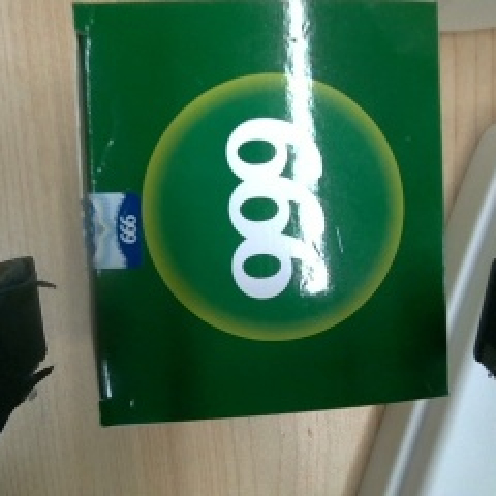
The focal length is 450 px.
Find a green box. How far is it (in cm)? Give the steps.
Position in the image: (261, 102)
Endpoints: (88, 215), (441, 195)
Span in the image = sqrt((441 - 88)^2 + (215 - 195)^2) = 354 px
Real span ≈ 7.3 cm
Depth = focal length * real span / span in the image = 450 * 7.3 / 354 = 9.3 cm
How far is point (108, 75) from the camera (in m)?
0.088
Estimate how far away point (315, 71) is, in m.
0.091
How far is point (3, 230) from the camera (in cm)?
16.2
